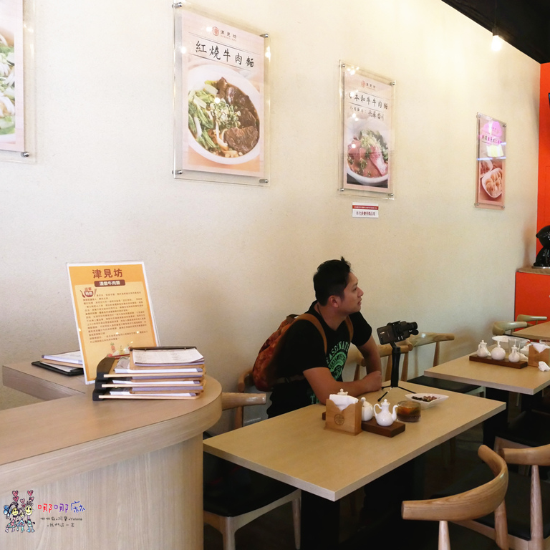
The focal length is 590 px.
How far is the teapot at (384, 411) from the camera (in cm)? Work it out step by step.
Opposite edges: (385, 399), (385, 426)
Physical size ≈ 10.5 cm
Size in pixels = 426 - 399 = 27 px
Distance from the camera = focal length · physical size / size in pixels = 590 · 10.5 / 27 = 229.4 cm
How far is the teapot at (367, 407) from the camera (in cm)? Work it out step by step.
Opposite edges: (364, 396), (365, 421)
Physical size ≈ 9.3 cm
Size in pixels = √((365 - 364)² + (421 - 396)²) = 25 px
Distance from the camera = focal length · physical size / size in pixels = 590 · 9.3 / 25 = 219.5 cm
